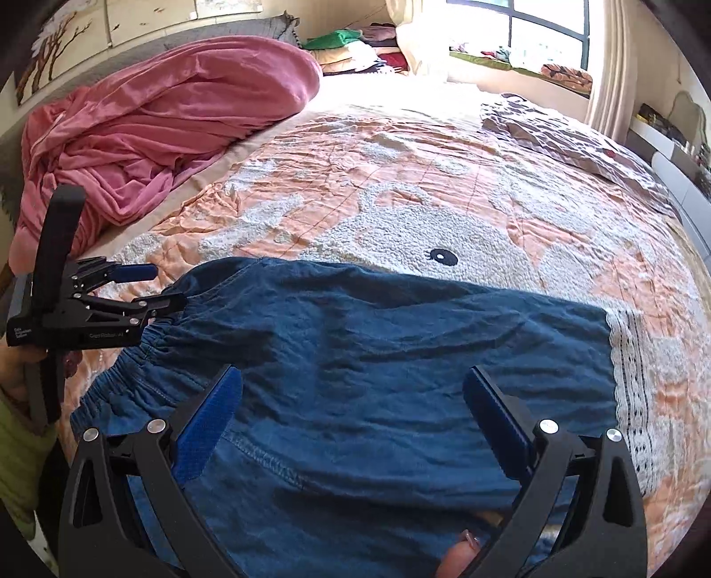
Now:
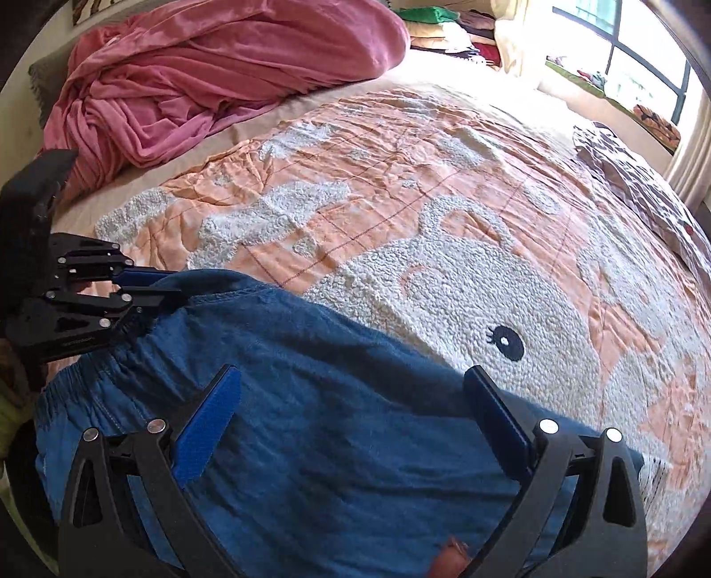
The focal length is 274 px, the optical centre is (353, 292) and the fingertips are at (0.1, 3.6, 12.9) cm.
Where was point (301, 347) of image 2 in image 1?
[301, 283]
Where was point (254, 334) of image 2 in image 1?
[267, 283]
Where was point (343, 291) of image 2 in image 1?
[317, 254]
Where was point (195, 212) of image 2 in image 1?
[189, 239]
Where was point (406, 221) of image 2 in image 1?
[349, 206]
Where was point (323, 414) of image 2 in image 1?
[325, 320]
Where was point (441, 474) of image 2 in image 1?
[421, 338]
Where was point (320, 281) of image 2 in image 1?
[299, 253]
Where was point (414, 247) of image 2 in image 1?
[359, 220]
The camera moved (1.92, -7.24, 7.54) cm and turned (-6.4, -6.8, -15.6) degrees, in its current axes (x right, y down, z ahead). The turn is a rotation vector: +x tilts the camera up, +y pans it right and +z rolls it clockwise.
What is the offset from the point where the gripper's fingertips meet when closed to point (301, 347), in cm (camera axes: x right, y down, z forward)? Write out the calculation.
Same point in image 1: (301, 283)
Lens distortion: small
Without the rotation = (301, 283) rotated by (6.4, 6.8, 15.6) degrees = (342, 244)
Disparity in y = 244 - 347 = -103 px
Pixels from centre = 244 - 292 = -48 px
Depth = (focal length · move down - pixels from centre · move ahead) / disparity = (274 · (-7.24) - (-48) · 7.54) / (-103) = (-1983.76 - (-361.92)) / (-103) = -1621.84 / (-103) = 15.7 cm
Right of the camera = (x - centre x) · depth / focal length = (301 - 353) · 15.7 / 274 = -3.0 cm
Down from the camera = (y - centre y) · depth / focal length = (347 - 292) · 15.7 / 274 = 3.2 cm
From the fingertips = (right, down, depth) - fingertips = (-3.0, 3.2, 15.7) - (0.1, 3.6, 12.9) = (-3.1, -0.4, 2.8) cm
Would the fingertips close on that exact spot? no
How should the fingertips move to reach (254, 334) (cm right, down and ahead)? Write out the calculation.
Same point in image 1: (267, 283)
Lens distortion: small
Without the rotation = (267, 283) rotated by (6.4, 6.8, 15.6) degrees = (310, 235)
Disparity in y = 235 - 334 = -99 px
Pixels from centre = 235 - 292 = -57 px
Depth = (focal length · move down - pixels from centre · move ahead) / disparity = (274 · (-7.24) - (-57) · 7.54) / (-99) = (-1983.76 - (-429.78)) / (-99) = -1553.98 / (-99) = 15.7 cm
Right of the camera ≈ -6.0 cm
Down from the camera ≈ 2.6 cm
From the fingertips = (right, down, depth) - fingertips = (-6.0, 2.6, 15.7) - (0.1, 3.6, 12.9) = (-6.1, -1.0, 2.8) cm
Would the fingertips close on that exact spot? no
